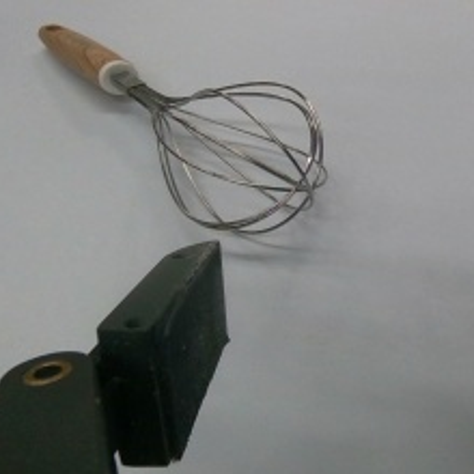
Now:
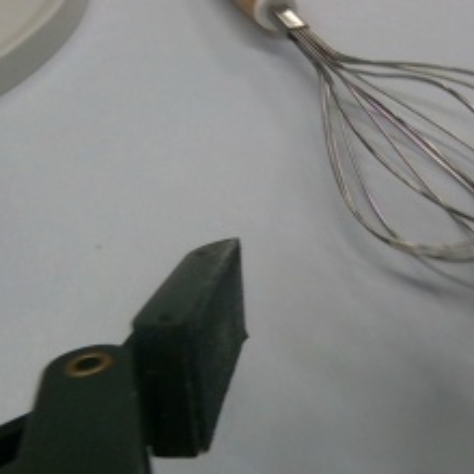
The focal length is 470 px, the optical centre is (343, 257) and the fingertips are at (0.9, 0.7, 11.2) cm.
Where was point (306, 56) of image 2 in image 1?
[145, 107]
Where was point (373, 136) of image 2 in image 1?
[202, 155]
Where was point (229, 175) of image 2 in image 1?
[86, 213]
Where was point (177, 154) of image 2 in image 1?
[41, 205]
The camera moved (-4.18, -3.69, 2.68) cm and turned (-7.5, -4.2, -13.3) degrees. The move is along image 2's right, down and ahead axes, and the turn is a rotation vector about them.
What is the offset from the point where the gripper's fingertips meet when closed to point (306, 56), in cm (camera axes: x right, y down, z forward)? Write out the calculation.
In image 1: (145, 107)
Lens distortion: small
Corrected for the turn = (145, 107) rotated by (7.5, 4.2, 13.3) degrees = (222, 1)
Disparity in x = 222 - 306 = -84 px
Pixels from centre = 222 - 343 = -121 px
Depth = (focal length * move right - pixels from centre * move ahead) / disparity = (470 * (-4.18) - (-121) * 2.68) / (-84) = (-1964.6 - (-324.28)) / (-84) = -1640.32 / (-84) = 19.5 cm
Right of the camera = (x - centre x) * depth / focal length = (306 - 343) * 19.5 / 470 = -1.5 cm
Down from the camera = (y - centre y) * depth / focal length = (56 - 257) * 19.5 / 470 = -8.3 cm
From the fingertips = (right, down, depth) - fingertips = (-1.5, -8.3, 19.5) - (0.9, 0.7, 11.2) = (-2.4, -9.0, 8.3) cm
Between the fingers? no
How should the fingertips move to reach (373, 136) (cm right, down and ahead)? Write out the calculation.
In image 1: (202, 155)
Lens distortion: small
Corrected for the turn = (202, 155) rotated by (7.5, 4.2, 13.3) degrees = (268, 64)
Disparity in x = 268 - 373 = -105 px
Pixels from centre = 268 - 343 = -75 px
Depth = (focal length * move right - pixels from centre * move ahead) / disparity = (470 * (-4.18) - (-75) * 2.68) / (-105) = (-1964.6 - (-201)) / (-105) = -1763.6 / (-105) = 16.8 cm
Right of the camera = (x - centre x) * depth / focal length = (373 - 343) * 16.8 / 470 = 1.1 cm
Down from the camera = (y - centre y) * depth / focal length = (136 - 257) * 16.8 / 470 = -4.3 cm
From the fingertips = (right, down, depth) - fingertips = (1.1, -4.3, 16.8) - (0.9, 0.7, 11.2) = (0.2, -5.0, 5.6) cm
Between the fingers? no
